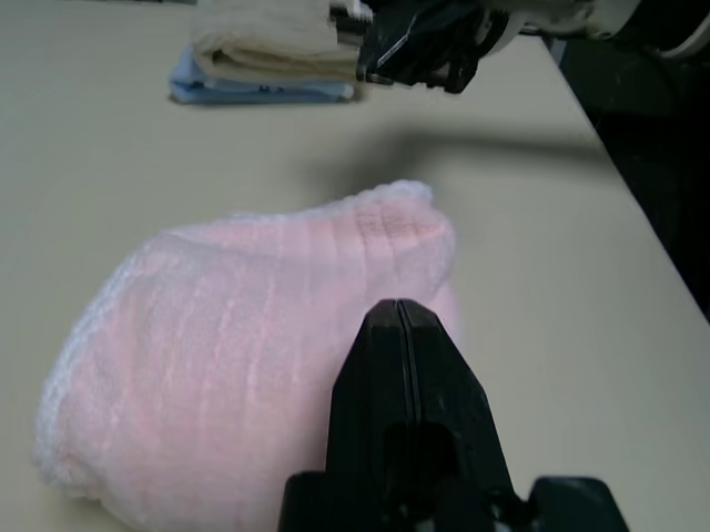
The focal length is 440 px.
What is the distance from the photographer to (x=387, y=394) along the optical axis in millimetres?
83

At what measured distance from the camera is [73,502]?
0.163 metres

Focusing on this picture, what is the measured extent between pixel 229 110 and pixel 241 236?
10.24 inches

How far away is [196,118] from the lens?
0.398 metres

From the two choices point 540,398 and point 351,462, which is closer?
point 351,462

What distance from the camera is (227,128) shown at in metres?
0.387

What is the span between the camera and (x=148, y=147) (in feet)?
1.163

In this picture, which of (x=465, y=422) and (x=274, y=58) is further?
(x=274, y=58)

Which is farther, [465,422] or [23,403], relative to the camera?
[23,403]

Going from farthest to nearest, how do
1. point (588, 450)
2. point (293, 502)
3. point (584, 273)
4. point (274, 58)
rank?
point (274, 58) → point (584, 273) → point (588, 450) → point (293, 502)

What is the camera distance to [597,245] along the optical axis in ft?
0.940

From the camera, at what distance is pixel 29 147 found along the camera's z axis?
0.346 m

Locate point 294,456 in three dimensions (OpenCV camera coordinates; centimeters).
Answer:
(-1.7, 5.3, 12.4)

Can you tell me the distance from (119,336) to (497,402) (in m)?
0.159

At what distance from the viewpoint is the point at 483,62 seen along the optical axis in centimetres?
52.8

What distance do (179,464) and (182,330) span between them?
0.134ft

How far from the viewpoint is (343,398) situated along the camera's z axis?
0.287ft

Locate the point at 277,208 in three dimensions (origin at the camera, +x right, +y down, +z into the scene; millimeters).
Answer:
(-53, -41, 299)

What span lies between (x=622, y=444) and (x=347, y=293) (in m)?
0.138

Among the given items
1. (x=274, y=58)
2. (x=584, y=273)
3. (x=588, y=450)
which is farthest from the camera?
(x=274, y=58)

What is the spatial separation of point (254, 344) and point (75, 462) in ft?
0.198

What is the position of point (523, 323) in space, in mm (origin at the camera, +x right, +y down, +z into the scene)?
(90, 29, 236)

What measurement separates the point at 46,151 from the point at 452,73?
0.320 meters
